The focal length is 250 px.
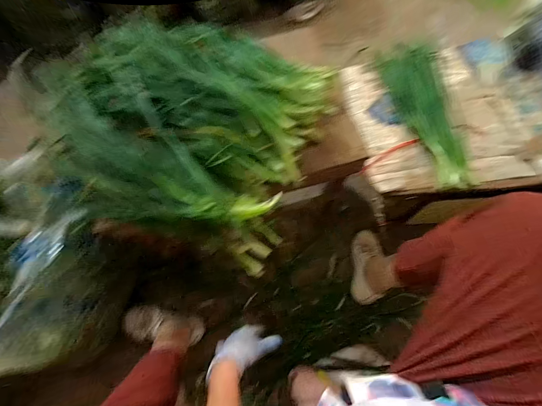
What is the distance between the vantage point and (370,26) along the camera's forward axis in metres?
1.177

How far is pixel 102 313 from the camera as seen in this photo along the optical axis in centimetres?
62.9

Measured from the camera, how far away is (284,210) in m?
0.865

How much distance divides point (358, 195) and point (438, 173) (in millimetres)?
318

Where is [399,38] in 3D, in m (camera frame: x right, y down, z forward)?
(0.601, -0.774, 1.155)

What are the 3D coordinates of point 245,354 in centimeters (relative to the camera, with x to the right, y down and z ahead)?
(-4.5, 26.6, 43.1)

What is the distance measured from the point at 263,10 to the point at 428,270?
52.69 inches

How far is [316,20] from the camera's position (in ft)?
3.978

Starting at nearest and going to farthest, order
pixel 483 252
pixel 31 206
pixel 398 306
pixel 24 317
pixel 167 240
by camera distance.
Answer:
1. pixel 483 252
2. pixel 24 317
3. pixel 31 206
4. pixel 398 306
5. pixel 167 240

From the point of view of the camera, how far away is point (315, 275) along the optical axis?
81.2 centimetres

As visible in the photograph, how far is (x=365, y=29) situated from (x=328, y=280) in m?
1.189

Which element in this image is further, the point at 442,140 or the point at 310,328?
the point at 310,328

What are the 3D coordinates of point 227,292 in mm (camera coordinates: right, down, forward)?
(-147, 306, 838)

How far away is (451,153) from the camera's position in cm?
58.9

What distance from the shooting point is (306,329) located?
74.4cm

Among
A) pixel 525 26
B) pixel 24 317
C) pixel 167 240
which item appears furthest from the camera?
pixel 167 240

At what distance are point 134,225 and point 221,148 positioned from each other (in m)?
0.459

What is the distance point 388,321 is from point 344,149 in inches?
20.56

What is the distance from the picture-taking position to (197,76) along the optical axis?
443mm

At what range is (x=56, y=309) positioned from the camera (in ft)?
1.684

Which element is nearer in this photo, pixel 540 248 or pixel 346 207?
pixel 540 248

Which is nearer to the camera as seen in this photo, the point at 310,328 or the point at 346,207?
the point at 310,328

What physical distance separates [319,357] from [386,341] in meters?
0.196
